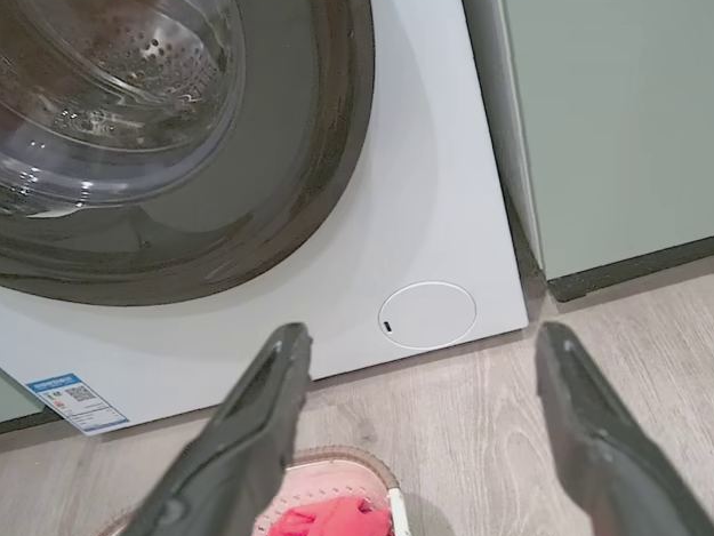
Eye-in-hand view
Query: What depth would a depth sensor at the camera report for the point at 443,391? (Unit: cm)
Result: 67.9 cm
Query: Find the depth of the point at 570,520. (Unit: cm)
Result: 52.5 cm
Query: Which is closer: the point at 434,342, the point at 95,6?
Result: the point at 95,6
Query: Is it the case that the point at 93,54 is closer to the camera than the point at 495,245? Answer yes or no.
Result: yes
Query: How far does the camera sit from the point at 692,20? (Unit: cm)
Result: 44.1 cm
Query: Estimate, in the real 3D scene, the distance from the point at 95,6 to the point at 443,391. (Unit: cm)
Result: 52.4 cm
